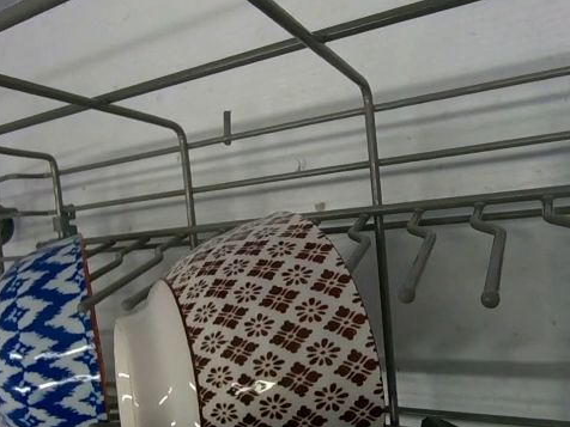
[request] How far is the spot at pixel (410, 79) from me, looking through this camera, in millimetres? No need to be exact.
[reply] 218 mm
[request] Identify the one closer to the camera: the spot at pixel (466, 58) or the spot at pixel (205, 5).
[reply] The spot at pixel (466, 58)
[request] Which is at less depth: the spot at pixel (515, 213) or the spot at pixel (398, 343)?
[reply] The spot at pixel (515, 213)
